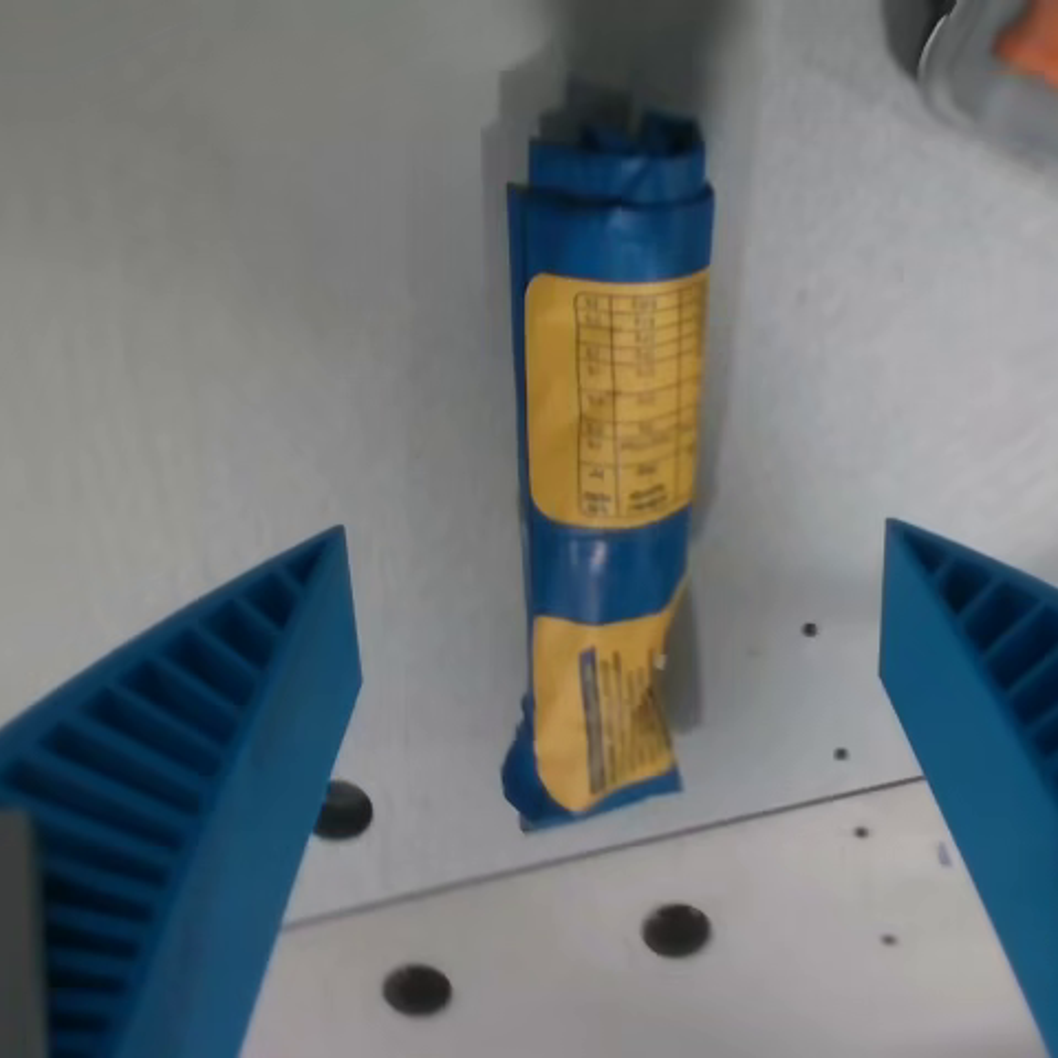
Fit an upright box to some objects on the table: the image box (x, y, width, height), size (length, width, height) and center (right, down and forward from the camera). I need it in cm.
- blue rolled plastic wrapper: [503, 115, 211, 714]; [14.7, 3.7, 3.5]; [1.5, -0.7, 27.3] cm

